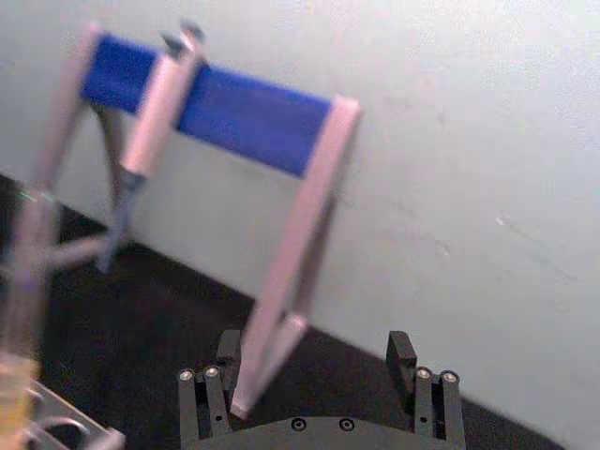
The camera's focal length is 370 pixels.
what depth is pixel (196, 305) at
Round it. Say it as you would aloud.
=> forty-five centimetres
Need the closer of pixel (352, 333) and pixel (143, 346) to the camera.
=> pixel (143, 346)
what depth is pixel (83, 296) at
Round it. Say it as you would aloud.
=> forty centimetres
Need depth of pixel (349, 377) from the camera. Round it. Say it as you would aloud.
=> forty centimetres
How far away from the viewer does pixel (46, 147) sit? Round it. Say it as you would aloud.
=> thirty-seven centimetres
Tell me how far into the scene pixel (427, 110) sits, measured from the camera. Round it. Say it as you would aloud.
=> thirty-eight centimetres
